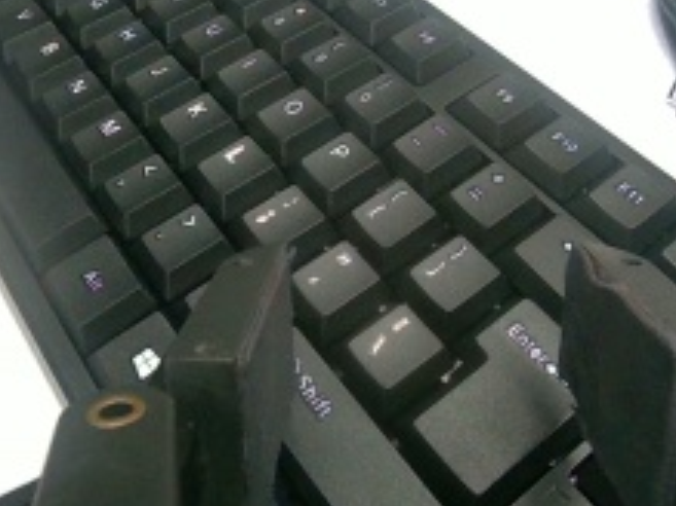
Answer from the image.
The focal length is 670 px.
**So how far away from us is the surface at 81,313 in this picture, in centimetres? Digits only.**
13.6

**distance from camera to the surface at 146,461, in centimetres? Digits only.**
6.2

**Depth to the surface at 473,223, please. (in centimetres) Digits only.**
13.7

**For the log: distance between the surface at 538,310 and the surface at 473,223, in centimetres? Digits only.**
2.3

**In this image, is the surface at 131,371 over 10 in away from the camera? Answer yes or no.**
no

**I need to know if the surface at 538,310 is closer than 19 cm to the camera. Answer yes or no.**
yes

